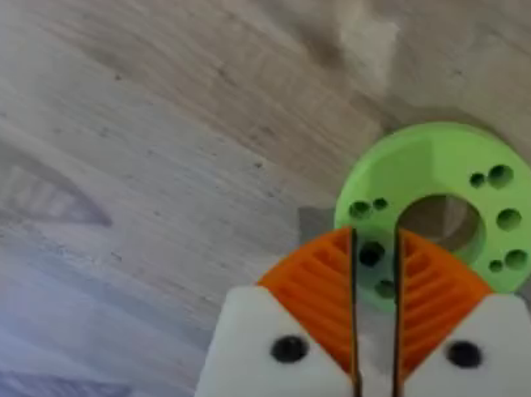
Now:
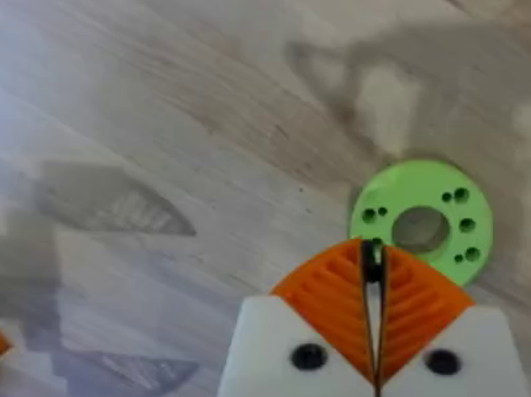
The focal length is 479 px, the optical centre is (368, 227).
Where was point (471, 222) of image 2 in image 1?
[514, 214]
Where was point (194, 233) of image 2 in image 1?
[108, 222]
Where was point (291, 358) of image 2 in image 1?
on the gripper
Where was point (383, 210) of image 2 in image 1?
[382, 202]
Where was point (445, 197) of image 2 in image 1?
[475, 179]
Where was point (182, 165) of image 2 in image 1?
[80, 125]
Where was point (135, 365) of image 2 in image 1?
[51, 388]
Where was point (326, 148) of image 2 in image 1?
[295, 102]
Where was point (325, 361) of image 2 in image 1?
on the gripper
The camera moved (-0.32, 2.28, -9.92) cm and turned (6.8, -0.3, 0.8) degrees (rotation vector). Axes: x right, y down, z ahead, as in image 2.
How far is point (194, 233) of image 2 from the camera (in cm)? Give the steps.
Match in image 1: (108, 222)
Lens distortion: small
Corrected for the turn = (108, 222) rotated by (-6.8, 0.3, -0.8) degrees = (110, 283)
Parallax in x = 110 − 194 = -84 px
Pixels from centre = 110 − 368 = -258 px
Depth = (focal length × move right − pixels from centre × move ahead) ÷ parallax = (479 × (-0.32) − (-258) × (-9.92)) ÷ (-84) = (-153.28 − 2559.36) ÷ (-84) = -2712.64 ÷ (-84) = 32.3 cm
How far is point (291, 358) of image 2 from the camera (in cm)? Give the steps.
Match in image 1: it moves with the camera, so can't triangulate
Depth ≈ 14.2 cm
